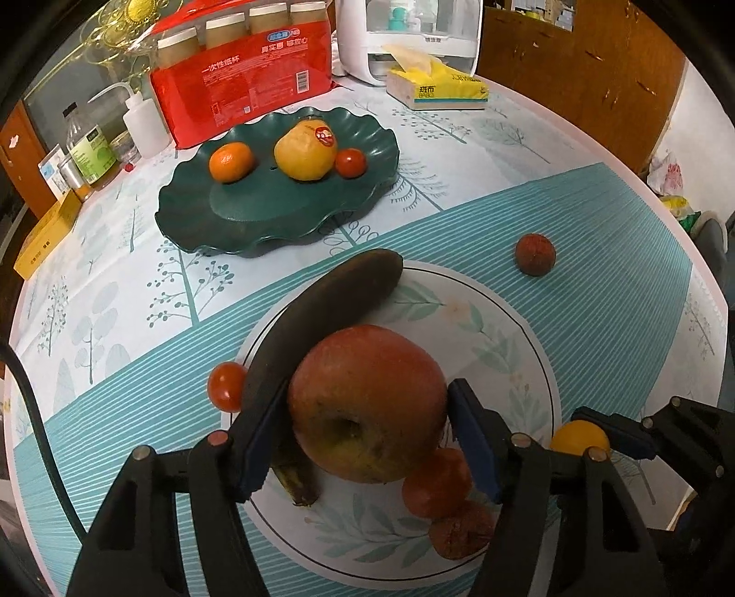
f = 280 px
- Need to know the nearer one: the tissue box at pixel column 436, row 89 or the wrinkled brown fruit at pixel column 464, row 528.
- The wrinkled brown fruit
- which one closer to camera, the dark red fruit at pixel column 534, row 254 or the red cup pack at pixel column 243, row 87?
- The dark red fruit
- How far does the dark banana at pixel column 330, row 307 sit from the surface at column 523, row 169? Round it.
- Roughly 11 inches
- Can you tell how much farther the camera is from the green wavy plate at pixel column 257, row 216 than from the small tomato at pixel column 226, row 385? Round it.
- Roughly 3 inches
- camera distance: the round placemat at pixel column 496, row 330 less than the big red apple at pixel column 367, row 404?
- No
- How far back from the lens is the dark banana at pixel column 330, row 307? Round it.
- Roughly 6 inches
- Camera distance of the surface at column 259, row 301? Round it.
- Roughly 7 inches
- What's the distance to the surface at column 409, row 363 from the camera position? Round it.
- Roughly 4 inches
